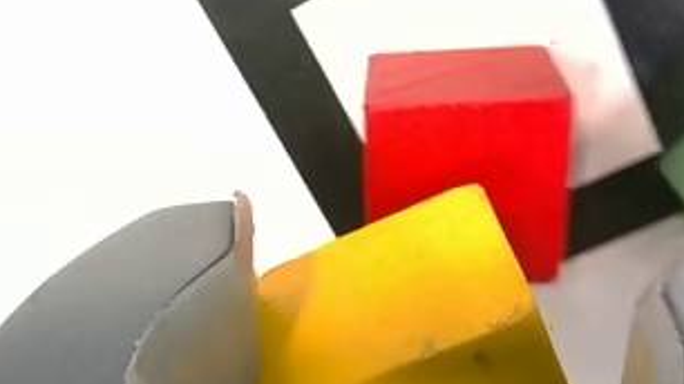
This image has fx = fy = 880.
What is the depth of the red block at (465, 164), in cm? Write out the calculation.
Real span ≈ 4.0 cm
Endpoints: (365, 164), (571, 164)
Apparent span = 571 − 365 = 206 px
Depth = focal length × real span / apparent span = 880 × 4.0 / 206 = 17.1 cm
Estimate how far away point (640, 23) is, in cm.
19.2
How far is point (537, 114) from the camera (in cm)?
16.6
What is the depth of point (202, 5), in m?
0.204
